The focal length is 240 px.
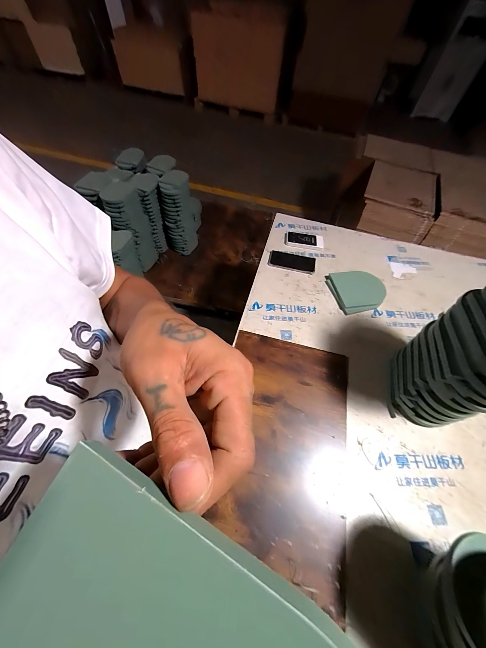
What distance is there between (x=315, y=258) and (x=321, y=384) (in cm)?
47.6

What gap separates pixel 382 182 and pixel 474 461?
123.5cm

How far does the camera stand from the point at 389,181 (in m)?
1.19

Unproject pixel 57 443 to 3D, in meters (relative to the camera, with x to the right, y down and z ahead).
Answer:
(-0.144, 0.093, 0.184)

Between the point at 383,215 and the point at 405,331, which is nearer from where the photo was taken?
the point at 405,331

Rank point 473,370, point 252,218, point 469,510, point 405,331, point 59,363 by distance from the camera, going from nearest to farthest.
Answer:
point 59,363
point 473,370
point 469,510
point 405,331
point 252,218

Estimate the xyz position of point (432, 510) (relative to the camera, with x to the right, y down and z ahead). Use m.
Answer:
(0.408, 0.400, 0.510)

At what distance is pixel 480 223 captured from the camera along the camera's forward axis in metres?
1.13

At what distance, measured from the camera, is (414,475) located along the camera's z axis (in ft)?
1.79

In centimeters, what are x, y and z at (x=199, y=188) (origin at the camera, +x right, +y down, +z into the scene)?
(-43.1, -134.9, 236.7)

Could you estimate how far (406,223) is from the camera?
1.26 metres

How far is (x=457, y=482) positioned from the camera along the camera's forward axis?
0.54 m

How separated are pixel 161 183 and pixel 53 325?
1.54 meters

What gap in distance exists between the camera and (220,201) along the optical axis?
2.26 m

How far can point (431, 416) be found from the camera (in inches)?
21.87

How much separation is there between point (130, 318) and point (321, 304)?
2.128 feet

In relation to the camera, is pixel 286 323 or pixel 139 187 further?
pixel 139 187

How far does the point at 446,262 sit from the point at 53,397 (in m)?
1.20

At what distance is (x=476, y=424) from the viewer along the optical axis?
0.61 meters

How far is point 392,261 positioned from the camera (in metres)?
0.91

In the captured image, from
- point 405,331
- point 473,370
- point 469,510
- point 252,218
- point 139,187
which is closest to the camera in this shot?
point 473,370

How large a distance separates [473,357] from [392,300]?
1.305ft

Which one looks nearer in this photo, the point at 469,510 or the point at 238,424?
the point at 238,424
